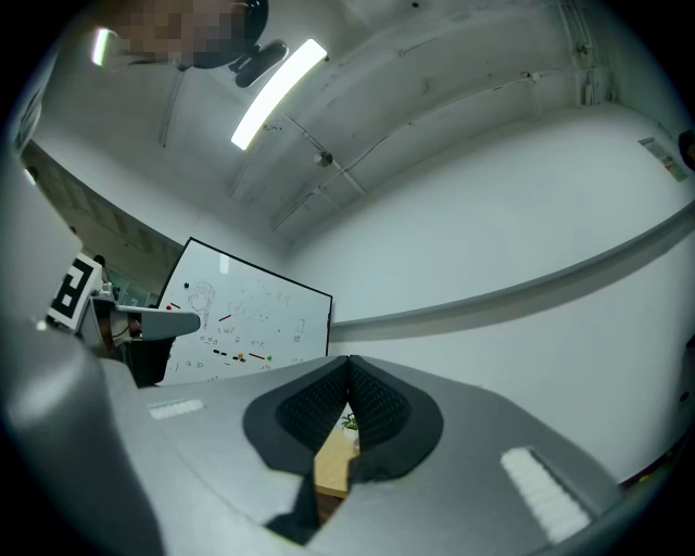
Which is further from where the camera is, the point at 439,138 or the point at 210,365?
the point at 439,138

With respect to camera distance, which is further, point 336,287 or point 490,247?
point 336,287

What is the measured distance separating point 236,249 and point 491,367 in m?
2.92

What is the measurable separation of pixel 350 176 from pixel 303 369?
1.99 metres

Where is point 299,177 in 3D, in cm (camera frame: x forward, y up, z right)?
(198.7, 131.6, -70.5)

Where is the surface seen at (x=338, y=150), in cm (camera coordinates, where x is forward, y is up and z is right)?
(165.5, 145.6, -14.9)

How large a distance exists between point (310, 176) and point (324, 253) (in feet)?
3.54

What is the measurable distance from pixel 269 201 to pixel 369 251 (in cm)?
198.4

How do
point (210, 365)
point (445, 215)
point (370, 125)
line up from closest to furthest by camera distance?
point (210, 365) → point (445, 215) → point (370, 125)

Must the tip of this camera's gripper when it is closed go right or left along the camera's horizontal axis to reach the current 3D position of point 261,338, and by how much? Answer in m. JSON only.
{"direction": "left", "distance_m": 0.557}

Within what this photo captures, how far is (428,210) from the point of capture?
1197mm

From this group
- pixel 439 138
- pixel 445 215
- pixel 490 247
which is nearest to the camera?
pixel 490 247

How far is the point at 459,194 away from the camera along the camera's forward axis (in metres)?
1.04

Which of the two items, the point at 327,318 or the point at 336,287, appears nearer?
the point at 327,318

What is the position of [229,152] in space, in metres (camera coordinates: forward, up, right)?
(1.671, 1.716, -1.711)

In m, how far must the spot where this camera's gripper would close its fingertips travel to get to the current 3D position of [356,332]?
1.34

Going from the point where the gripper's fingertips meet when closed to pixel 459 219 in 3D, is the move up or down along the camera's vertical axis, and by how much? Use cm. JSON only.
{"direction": "up", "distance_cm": 42.7}

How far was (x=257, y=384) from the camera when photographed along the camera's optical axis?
62 mm

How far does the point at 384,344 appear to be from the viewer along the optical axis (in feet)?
3.78

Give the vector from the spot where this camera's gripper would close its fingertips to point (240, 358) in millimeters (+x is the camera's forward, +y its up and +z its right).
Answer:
(675, -441, -634)

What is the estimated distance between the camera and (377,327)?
1.26 m

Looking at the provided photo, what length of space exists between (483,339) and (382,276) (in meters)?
0.79

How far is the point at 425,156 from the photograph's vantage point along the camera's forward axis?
4.745 ft

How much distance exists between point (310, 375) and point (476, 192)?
4.720 ft

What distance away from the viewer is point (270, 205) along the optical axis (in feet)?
7.94

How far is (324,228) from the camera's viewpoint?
2266 mm

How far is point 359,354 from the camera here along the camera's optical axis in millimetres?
1251
